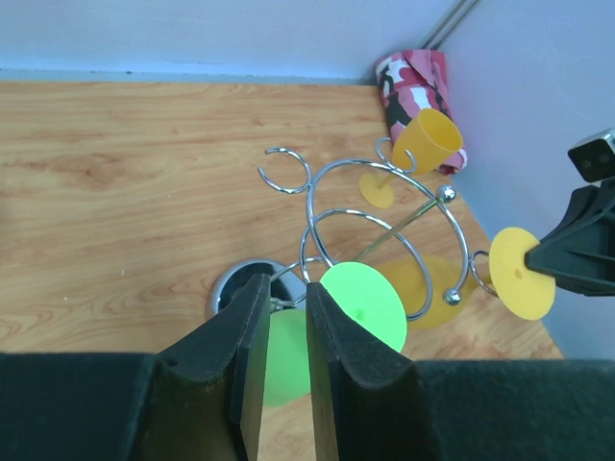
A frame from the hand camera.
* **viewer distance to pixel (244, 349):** 83 mm.
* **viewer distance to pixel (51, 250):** 436 mm.
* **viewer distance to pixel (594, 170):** 416 mm.
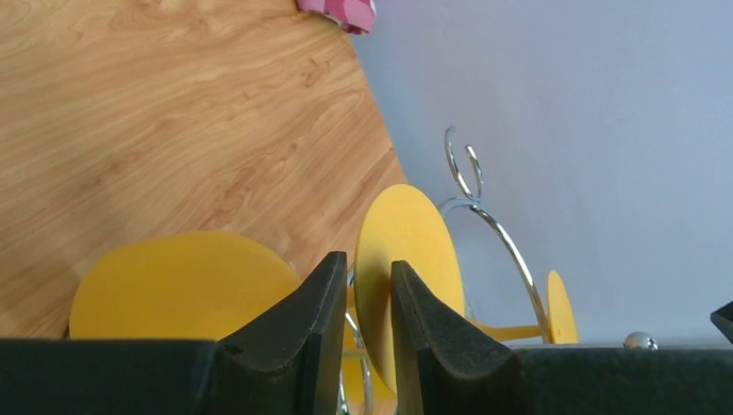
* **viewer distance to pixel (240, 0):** 491 mm.
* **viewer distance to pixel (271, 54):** 520 mm.
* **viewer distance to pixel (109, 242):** 313 mm.
